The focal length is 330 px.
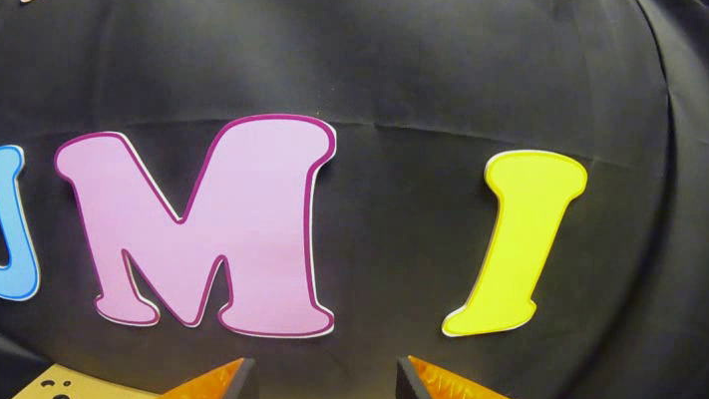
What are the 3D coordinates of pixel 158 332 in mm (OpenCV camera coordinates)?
(-275, 208, 352)

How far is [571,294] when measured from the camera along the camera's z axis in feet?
1.317

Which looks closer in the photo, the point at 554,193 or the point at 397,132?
the point at 397,132

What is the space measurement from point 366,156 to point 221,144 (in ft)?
0.466

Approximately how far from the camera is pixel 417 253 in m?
0.348

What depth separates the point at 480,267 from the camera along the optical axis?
0.362 meters

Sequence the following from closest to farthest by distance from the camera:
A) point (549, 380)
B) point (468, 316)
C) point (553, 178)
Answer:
point (553, 178), point (468, 316), point (549, 380)

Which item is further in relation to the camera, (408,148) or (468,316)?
(468,316)

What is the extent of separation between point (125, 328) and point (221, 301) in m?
0.193

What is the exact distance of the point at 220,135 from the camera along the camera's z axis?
0.289 m

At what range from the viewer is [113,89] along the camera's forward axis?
0.260 meters

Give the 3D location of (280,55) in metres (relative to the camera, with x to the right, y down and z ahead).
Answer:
(-0.067, -0.162, 0.279)

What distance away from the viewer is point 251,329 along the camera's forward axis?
35.9 cm

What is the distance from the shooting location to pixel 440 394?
0.324 feet

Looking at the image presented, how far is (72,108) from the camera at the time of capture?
25.4 cm

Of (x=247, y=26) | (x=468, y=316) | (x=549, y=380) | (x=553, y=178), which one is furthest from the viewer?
(x=549, y=380)

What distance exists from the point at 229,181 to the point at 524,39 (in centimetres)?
38.1

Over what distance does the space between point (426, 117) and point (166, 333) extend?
453 mm

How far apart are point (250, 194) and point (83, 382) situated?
74.9 cm

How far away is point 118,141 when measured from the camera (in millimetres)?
273

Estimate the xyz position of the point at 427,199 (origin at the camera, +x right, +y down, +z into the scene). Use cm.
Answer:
(7.6, -0.1, 32.9)

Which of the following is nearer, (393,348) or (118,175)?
(118,175)

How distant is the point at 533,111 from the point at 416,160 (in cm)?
16.3
